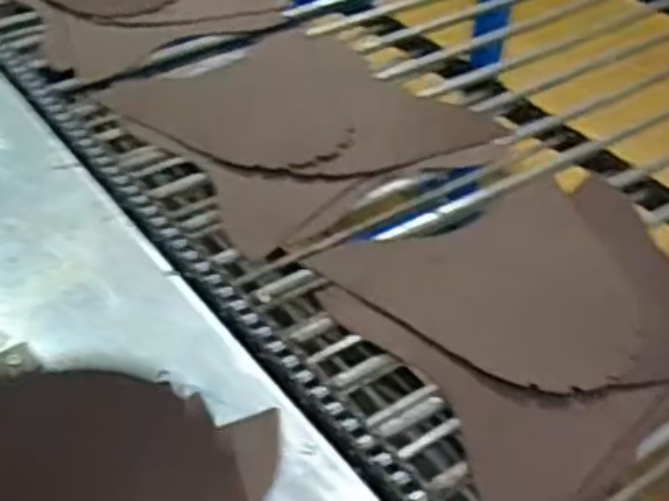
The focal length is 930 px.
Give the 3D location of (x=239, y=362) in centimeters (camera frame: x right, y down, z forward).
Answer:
(-7.2, 8.5, 69.6)

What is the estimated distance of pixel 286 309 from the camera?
0.759m

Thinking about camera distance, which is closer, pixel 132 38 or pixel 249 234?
pixel 249 234

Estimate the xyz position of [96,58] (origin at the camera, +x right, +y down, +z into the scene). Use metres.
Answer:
(-0.266, -0.214, 1.034)

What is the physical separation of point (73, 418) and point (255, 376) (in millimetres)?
205

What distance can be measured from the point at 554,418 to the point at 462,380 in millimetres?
73

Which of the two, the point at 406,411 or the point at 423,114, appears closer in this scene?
the point at 406,411

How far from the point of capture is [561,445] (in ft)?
2.183

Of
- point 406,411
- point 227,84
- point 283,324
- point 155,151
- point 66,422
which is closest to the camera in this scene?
point 66,422

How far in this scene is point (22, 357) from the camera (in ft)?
2.285

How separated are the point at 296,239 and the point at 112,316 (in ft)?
0.608

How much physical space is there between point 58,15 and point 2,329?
512mm

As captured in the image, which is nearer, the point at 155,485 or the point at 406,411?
the point at 155,485

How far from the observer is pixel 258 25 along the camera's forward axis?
3.683 feet

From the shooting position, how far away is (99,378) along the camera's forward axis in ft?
1.677

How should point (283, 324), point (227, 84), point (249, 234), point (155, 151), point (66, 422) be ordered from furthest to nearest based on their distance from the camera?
point (227, 84) → point (155, 151) → point (249, 234) → point (283, 324) → point (66, 422)

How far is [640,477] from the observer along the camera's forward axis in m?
0.647

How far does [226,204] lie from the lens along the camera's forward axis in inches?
33.60

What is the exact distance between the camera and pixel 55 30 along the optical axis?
1.061 metres

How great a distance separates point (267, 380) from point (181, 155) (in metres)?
0.327

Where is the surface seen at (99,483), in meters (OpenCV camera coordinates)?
(-0.130, 0.129, 0.503)

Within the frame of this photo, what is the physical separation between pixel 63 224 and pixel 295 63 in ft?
1.235

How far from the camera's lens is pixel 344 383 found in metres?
0.696
